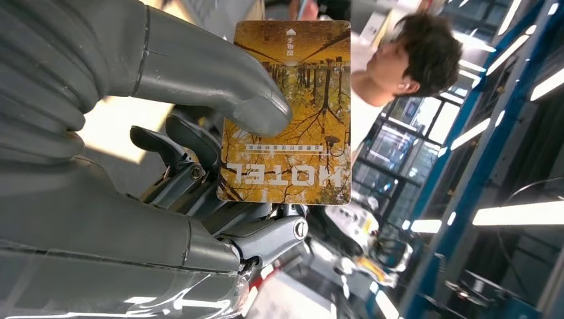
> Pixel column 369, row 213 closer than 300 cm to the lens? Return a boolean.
true
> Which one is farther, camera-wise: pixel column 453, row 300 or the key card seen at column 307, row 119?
I'd go with pixel column 453, row 300.
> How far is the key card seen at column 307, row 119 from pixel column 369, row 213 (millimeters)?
Straight line: 1999 mm.
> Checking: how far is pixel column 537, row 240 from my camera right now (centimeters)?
About 266.0 cm.
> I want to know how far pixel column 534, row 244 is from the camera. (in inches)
Its depth is about 105.5 in.
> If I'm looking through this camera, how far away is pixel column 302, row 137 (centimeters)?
Somewhere near 12.4 cm.
